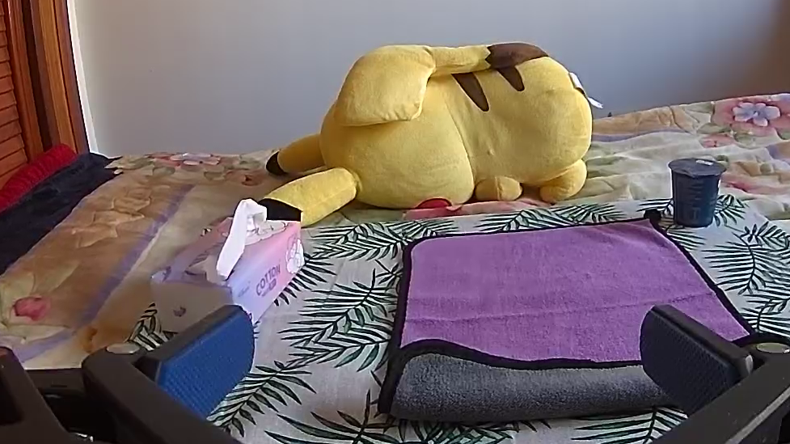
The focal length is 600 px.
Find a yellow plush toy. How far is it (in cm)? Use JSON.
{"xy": [454, 137], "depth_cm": 81.6}
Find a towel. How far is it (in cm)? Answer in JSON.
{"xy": [550, 299], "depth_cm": 51.5}
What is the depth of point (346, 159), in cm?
79.7
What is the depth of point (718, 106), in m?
1.133
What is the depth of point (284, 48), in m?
1.786
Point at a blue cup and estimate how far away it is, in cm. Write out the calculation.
Pixel: (694, 192)
Edge pixels: (696, 158), (696, 228)
Span in the image = 228 - 158 = 70 px
Actual span ≈ 8.0 cm
Depth = focal length × actual span / span in the image = 600 × 8.0 / 70 = 68.6 cm
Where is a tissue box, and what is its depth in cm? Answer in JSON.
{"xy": [239, 277], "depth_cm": 48.1}
